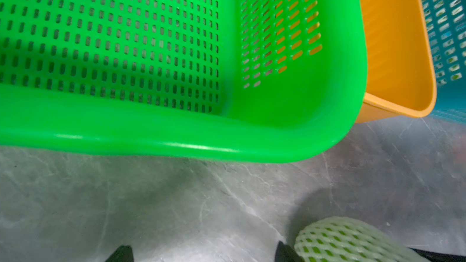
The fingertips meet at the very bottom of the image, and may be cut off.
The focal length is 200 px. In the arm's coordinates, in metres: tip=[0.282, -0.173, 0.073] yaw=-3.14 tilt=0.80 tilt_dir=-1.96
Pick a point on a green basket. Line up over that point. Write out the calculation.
Green basket: at (149, 139)
Where the gripper would land: (179, 234)
Offset right in the picture ≈ -0.033 m
Offset up in the picture ≈ 0.042 m
Picture right, in the arm's axes = (cos(yaw), sin(yaw)) = (cos(-3.14), sin(-3.14)) = (-1.000, -0.002)
Picture up, in the arm's axes = (-sin(yaw), cos(yaw)) = (0.002, -1.000)
Move = offset right × picture right + offset up × picture up = -0.033 × (-1.000, -0.002) + 0.042 × (0.002, -1.000) = (0.033, -0.042) m
New position = tip + move = (0.282, -0.173) + (0.033, -0.042) = (0.315, -0.215) m
Length of the move = √(0.033² + (-0.042)²) = 0.053 m
Lined up to begin with (within 0.02 m)? 0.053 ≥ 0.02, so no
